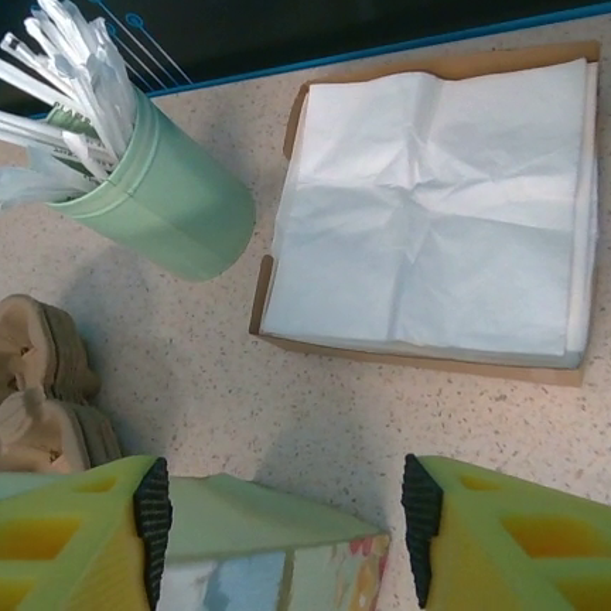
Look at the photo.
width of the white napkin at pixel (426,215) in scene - 0.20 m
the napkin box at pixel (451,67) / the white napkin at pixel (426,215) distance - 0.11 m
